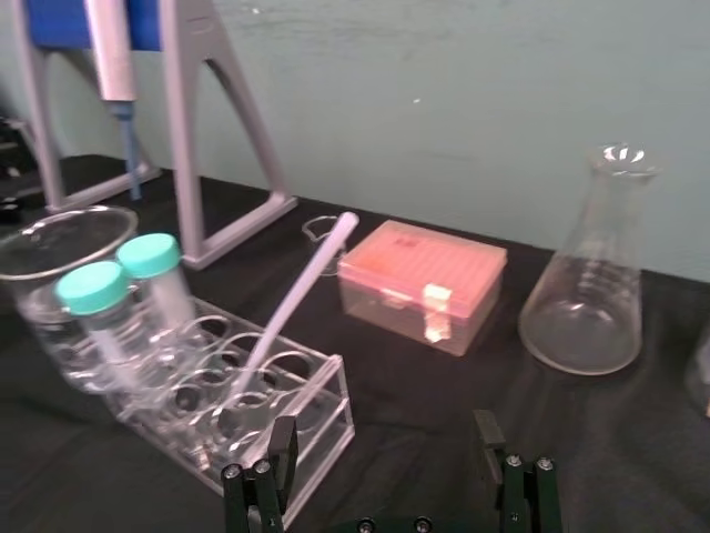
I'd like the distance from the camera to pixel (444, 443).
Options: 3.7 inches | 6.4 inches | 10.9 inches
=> 10.9 inches
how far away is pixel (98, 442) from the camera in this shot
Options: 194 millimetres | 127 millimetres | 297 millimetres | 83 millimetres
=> 297 millimetres
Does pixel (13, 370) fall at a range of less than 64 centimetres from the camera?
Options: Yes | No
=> Yes
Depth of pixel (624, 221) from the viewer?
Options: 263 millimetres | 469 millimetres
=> 263 millimetres
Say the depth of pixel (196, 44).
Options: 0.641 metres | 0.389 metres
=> 0.389 metres
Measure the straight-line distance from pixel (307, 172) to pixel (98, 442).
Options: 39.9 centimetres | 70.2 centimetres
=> 70.2 centimetres
